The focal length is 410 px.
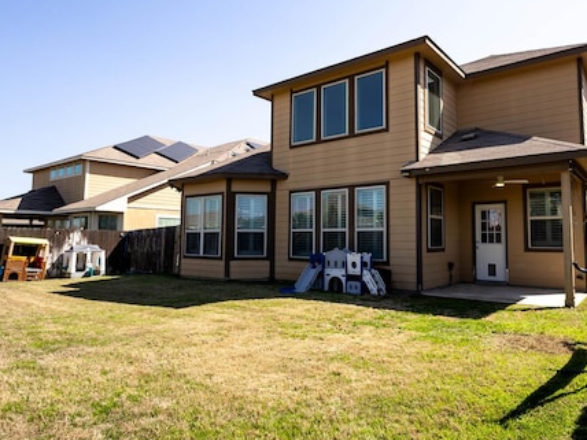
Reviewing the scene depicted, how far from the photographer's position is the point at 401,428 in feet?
8.94

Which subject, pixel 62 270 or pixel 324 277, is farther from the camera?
pixel 62 270

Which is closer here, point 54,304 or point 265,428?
point 265,428

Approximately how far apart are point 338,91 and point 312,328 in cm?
696

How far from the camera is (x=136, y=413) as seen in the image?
3.24m

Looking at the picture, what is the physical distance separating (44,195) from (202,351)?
82.9ft

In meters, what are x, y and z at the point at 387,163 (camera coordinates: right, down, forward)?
(2.28, -1.36, 9.57)

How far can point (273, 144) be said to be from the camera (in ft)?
40.3

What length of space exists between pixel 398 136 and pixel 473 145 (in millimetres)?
1778

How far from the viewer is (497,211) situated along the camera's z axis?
32.3 feet

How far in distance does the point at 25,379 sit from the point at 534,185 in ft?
32.7

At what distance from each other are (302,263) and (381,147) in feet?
12.5

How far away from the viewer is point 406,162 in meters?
9.18

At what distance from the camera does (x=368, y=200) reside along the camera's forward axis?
9896mm

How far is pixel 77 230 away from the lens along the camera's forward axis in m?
15.8

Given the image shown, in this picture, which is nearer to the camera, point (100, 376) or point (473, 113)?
point (100, 376)

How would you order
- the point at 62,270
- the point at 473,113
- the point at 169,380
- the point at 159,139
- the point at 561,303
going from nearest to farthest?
the point at 169,380
the point at 561,303
the point at 473,113
the point at 62,270
the point at 159,139

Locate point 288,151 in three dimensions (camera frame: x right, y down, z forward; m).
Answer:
(-0.09, -1.98, 11.78)

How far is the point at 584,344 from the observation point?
14.8 feet

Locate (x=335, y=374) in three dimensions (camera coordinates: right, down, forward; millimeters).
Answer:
(408, 1447, 3862)

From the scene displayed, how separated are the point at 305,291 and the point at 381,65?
5.76 meters

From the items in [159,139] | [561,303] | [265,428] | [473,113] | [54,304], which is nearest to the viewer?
[265,428]

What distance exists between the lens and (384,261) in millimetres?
9472
